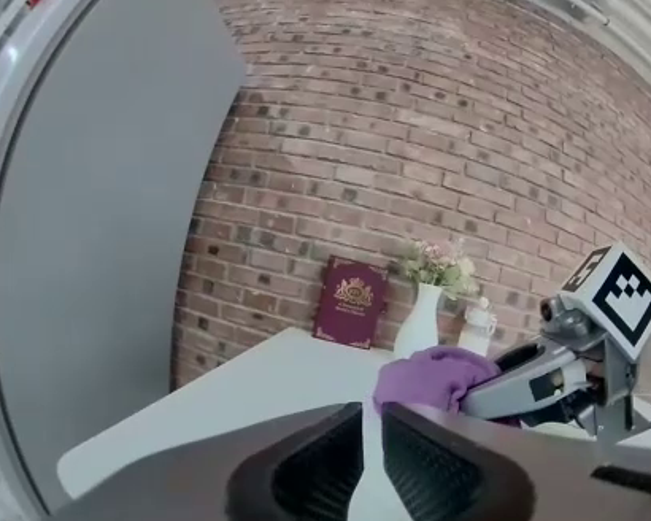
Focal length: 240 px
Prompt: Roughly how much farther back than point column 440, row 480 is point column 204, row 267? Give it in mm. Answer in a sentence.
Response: Depth difference is 683 millimeters.

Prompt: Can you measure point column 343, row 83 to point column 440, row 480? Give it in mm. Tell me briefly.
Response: About 929 millimeters apart.

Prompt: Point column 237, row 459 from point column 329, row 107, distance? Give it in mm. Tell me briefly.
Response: About 851 millimeters.

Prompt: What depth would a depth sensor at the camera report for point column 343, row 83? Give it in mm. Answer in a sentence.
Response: It's roughly 711 millimeters from the lens.

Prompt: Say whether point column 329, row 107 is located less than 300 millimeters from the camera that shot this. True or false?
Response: False

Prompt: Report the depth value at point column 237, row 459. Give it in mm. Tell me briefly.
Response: Looks like 57 millimeters.

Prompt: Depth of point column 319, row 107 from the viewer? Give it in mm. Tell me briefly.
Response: Roughly 716 millimeters.

